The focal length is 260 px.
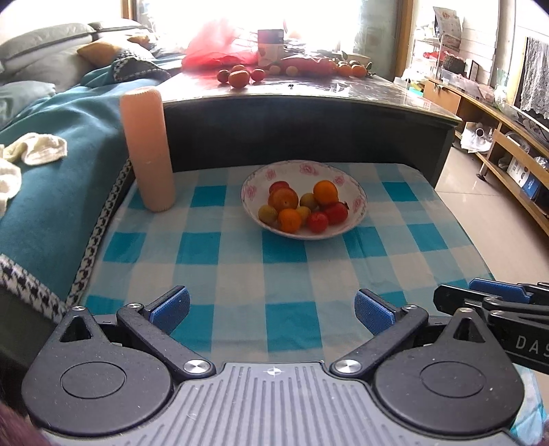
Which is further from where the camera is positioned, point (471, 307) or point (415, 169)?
point (415, 169)

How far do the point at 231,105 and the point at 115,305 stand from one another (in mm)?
335

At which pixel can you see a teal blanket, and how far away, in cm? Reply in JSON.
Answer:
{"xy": [58, 177], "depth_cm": 22.3}

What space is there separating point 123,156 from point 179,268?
0.782 feet

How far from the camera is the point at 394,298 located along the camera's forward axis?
0.913 ft

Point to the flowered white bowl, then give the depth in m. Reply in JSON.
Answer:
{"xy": [353, 205], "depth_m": 0.371}

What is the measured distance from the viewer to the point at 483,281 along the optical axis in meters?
0.152

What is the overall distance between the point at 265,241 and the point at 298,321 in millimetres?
122

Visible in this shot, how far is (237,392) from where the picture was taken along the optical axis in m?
0.054

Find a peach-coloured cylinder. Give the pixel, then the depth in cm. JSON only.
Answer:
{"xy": [148, 151], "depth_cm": 30.6}

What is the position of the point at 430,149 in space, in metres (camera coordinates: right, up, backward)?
(0.336, 0.178, -0.460)

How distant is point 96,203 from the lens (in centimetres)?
29.9

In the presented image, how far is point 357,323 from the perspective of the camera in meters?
0.258

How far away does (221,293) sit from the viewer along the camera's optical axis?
11.16 inches

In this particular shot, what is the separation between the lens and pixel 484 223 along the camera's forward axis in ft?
2.734

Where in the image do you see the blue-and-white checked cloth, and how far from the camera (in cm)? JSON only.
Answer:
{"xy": [281, 274], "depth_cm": 30.6}

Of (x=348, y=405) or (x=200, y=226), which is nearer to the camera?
(x=348, y=405)

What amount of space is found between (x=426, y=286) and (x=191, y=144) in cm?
43.4

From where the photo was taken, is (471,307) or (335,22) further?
(335,22)

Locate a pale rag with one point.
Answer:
[30,151]

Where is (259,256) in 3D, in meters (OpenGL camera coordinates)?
(-0.018, -0.031, -0.325)

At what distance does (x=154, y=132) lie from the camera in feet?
0.971
